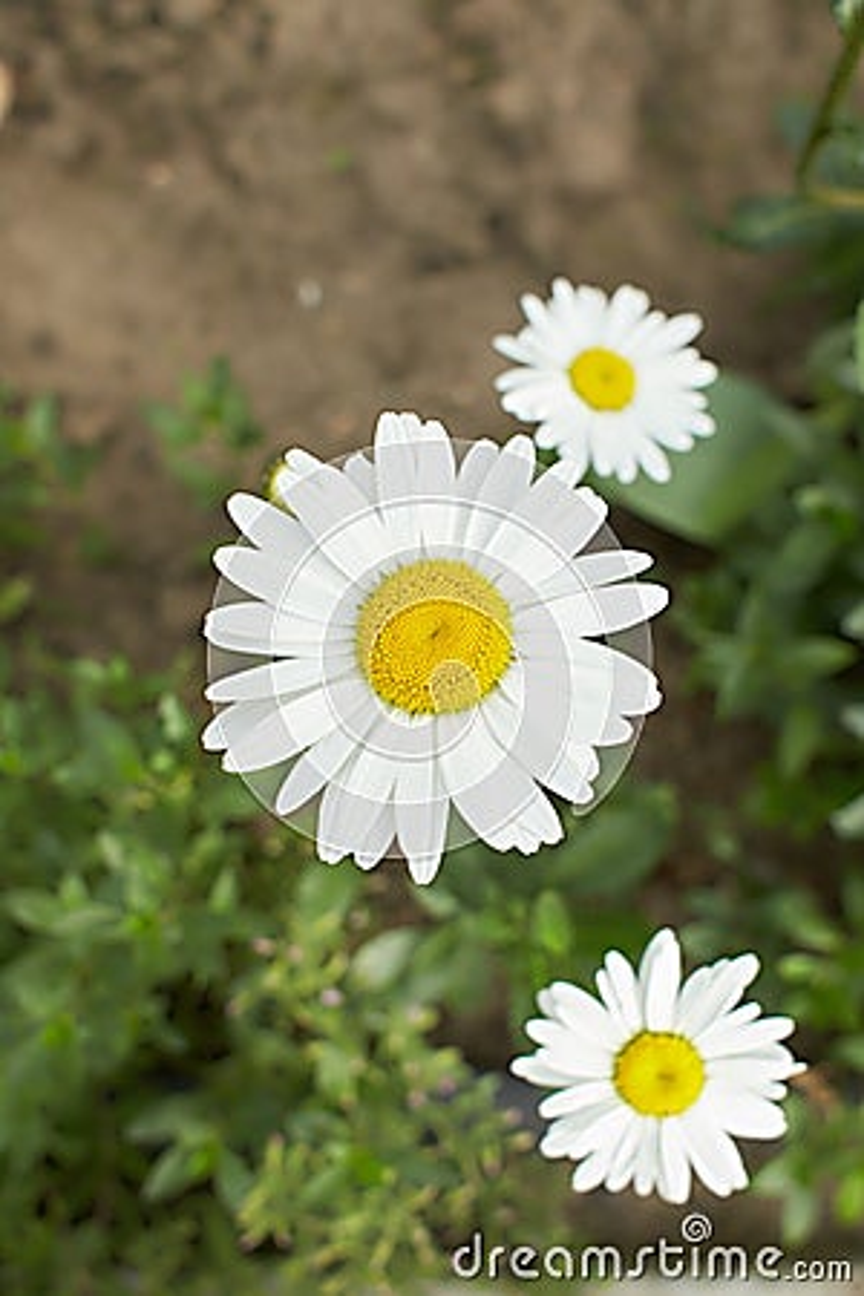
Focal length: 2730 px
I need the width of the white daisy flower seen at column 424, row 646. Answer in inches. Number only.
2.6
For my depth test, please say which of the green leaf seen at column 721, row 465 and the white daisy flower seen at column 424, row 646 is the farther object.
green leaf
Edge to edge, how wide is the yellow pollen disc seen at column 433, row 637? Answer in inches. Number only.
0.9
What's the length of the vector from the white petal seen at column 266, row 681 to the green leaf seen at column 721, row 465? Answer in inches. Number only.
8.0
